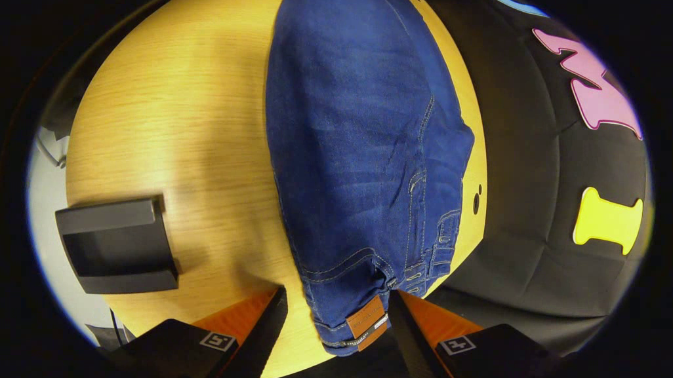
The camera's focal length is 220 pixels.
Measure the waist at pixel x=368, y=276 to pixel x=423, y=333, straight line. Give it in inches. 3.1
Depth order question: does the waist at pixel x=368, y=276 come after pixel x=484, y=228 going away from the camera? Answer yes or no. No.
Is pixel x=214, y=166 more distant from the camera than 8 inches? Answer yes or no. No.
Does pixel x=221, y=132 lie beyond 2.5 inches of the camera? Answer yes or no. Yes.
